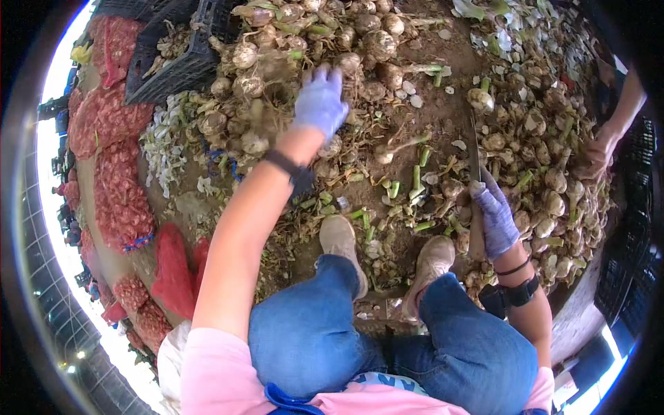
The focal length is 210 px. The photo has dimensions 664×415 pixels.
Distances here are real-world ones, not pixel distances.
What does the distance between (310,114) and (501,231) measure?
32.3cm

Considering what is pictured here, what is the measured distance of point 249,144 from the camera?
408mm

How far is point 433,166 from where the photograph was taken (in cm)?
46.4

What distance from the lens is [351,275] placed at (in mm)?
445

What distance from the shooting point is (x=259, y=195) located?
10.07 inches

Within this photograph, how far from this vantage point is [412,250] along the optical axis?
1.790 ft

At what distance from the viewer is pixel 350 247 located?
508mm

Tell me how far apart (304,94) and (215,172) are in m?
0.487

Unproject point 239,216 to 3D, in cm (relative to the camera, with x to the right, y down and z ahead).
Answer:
(-12.7, 1.4, 24.3)

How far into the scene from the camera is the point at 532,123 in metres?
0.285

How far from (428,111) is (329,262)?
40.3 cm

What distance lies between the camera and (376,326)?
1.463 ft

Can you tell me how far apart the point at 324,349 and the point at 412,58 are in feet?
1.841

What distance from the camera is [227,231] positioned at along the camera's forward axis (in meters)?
0.231

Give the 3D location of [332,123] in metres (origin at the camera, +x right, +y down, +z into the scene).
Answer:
(-0.014, -0.124, 0.301)

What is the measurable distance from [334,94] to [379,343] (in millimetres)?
492

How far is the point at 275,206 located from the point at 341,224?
27.3 centimetres

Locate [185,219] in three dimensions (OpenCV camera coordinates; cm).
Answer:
(-65.6, 5.6, 71.2)
